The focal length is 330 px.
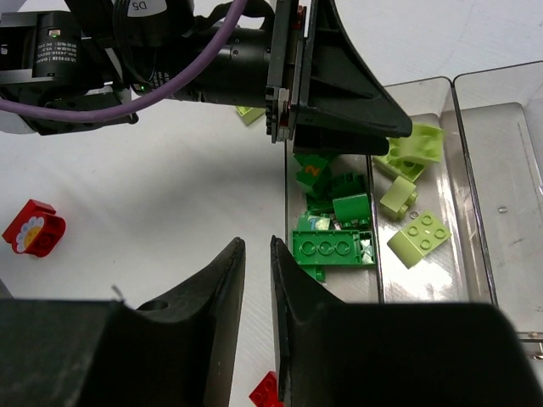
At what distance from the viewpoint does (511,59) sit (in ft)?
1.14

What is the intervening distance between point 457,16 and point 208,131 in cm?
32.7

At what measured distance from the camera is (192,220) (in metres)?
0.41

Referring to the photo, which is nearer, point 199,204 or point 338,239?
point 338,239

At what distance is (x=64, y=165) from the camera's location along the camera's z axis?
500 mm

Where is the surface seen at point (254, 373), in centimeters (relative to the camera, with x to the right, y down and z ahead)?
(-1.8, 16.6, 33.3)

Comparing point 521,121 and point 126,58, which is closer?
point 126,58

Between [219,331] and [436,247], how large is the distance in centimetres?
27.4

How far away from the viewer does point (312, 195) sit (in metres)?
0.34

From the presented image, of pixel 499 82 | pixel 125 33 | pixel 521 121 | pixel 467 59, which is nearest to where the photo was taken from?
pixel 125 33

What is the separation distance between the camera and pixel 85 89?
0.738 ft

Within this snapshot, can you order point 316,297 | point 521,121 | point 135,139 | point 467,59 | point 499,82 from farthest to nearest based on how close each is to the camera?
point 135,139 > point 467,59 > point 521,121 > point 499,82 > point 316,297

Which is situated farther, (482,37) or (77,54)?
(482,37)

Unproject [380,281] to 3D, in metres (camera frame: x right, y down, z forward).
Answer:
(0.097, 0.066, 0.296)

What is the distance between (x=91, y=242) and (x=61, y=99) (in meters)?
0.27

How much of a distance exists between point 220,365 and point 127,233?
1.282 feet

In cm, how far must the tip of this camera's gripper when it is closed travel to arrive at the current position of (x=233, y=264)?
4.1

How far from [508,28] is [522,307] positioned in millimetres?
294

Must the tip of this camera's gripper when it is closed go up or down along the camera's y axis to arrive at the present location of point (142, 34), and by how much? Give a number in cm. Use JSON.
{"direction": "up", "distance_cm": 12.3}

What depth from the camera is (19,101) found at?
0.22 m

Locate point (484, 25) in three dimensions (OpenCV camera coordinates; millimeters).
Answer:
(238, -205, 367)

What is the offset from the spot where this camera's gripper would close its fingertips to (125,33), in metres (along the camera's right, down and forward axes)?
(-0.083, -0.124, 0.052)

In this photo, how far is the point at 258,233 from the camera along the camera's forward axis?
37.5 centimetres

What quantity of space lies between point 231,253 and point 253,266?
25.0 cm

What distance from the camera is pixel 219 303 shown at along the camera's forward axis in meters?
0.08

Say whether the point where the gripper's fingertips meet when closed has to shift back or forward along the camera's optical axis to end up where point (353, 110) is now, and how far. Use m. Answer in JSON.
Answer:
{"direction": "forward", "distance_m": 0.070}

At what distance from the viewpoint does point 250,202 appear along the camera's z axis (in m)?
0.39
